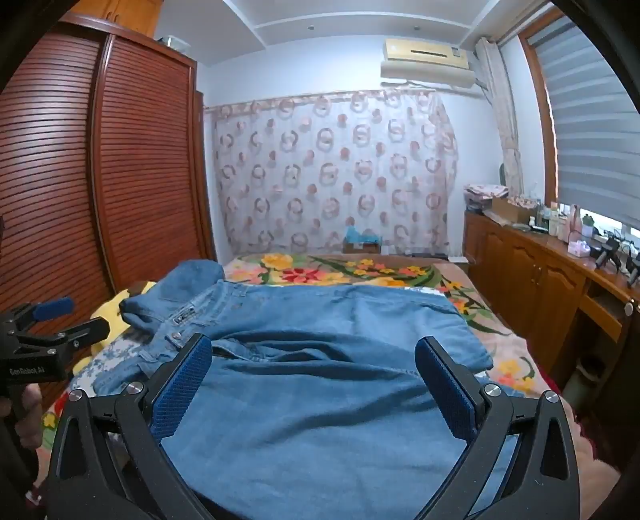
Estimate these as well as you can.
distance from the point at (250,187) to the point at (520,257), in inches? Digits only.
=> 90
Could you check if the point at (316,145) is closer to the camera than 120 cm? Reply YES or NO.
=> NO
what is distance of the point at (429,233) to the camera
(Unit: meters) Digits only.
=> 2.07
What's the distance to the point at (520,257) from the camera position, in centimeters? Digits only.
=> 114
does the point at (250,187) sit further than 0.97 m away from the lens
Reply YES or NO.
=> YES
